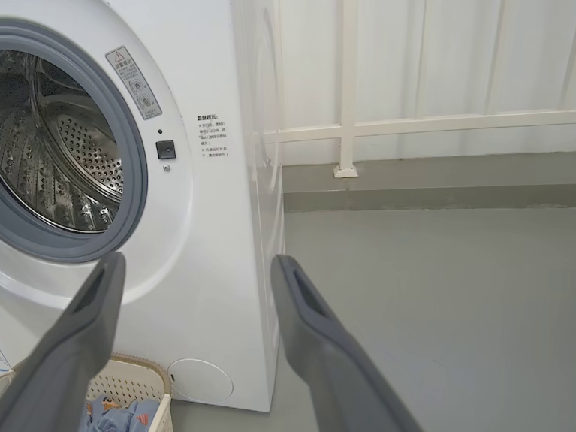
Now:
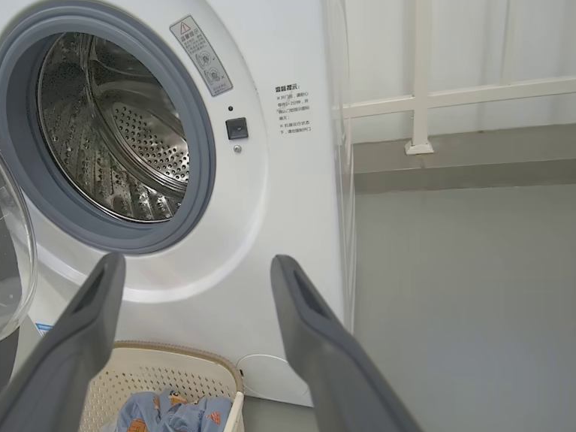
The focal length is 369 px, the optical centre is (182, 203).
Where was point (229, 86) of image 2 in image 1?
[158, 111]
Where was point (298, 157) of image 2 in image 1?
[218, 178]
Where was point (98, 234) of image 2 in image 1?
[35, 242]
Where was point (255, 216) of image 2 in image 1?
[182, 230]
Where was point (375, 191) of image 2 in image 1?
[303, 210]
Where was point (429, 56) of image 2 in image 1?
[355, 89]
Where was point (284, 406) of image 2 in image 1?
[213, 408]
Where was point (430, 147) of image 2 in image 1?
[355, 171]
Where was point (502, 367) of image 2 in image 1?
[402, 369]
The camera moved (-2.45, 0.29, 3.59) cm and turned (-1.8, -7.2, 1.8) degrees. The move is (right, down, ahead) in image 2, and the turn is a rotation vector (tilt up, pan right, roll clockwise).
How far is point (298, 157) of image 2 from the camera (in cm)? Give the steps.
Match in image 1: (218, 178)
Lens distortion: small
Without the rotation = (218, 178) rotated by (1.8, 7.2, -1.8) degrees = (265, 164)
Shift in x = 265 - 298 = -33 px
Pixels from centre = 265 - 182 = 83 px
Depth = (focal length * move right - pixels from centre * move ahead) / shift = (369 * (-2.45) - 83 * 3.59) / (-33) = (-904.05 - 297.97) / (-33) = -1202.02 / (-33) = 36.4 cm
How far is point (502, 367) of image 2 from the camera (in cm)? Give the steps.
Match in image 1: (402, 369)
Lens distortion: too large to triangulate
Estimated depth ≈ 53.8 cm
